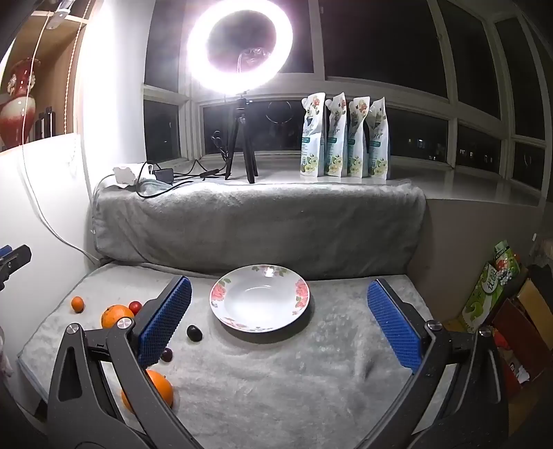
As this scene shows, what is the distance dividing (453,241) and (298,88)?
0.98 meters

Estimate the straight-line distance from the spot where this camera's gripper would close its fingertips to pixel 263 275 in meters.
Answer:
0.32

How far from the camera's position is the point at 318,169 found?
21.22 inches

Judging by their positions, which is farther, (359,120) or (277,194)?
(359,120)

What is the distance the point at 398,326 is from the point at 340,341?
0.857 ft

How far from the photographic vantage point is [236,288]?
1.321 ft

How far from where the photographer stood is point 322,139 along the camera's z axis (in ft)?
1.68

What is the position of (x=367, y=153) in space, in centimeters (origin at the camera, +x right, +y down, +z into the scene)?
(25.1, -18.2, 54.2)

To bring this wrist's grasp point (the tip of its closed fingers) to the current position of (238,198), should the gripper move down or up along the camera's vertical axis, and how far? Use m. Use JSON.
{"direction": "up", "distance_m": 0.074}

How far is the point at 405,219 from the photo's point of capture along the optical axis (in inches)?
15.06

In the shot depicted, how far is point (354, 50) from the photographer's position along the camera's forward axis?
86.1cm

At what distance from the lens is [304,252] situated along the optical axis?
0.43m

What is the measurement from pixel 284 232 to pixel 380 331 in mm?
258

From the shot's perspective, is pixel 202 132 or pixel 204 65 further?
pixel 202 132

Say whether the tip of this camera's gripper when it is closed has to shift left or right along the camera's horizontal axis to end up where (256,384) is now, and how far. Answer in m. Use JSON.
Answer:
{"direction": "left", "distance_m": 0.030}

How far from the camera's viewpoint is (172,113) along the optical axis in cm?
95.5

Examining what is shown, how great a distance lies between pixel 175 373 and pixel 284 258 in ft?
1.00

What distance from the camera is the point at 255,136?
114.5cm

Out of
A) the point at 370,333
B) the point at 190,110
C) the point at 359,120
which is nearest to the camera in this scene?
the point at 370,333

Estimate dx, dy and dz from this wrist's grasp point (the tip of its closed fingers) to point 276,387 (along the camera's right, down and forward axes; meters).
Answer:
(-0.003, 0.187, 0.088)

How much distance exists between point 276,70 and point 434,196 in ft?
1.49

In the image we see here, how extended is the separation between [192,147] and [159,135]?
235 millimetres

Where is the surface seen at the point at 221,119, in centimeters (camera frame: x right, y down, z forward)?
(-32.5, -56.8, 110.5)

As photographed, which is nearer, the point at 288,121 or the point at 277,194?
the point at 277,194

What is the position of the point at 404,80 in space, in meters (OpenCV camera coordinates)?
(0.744, -0.807, 0.891)

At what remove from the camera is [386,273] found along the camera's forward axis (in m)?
0.43

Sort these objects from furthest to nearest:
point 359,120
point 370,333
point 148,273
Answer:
point 359,120, point 148,273, point 370,333
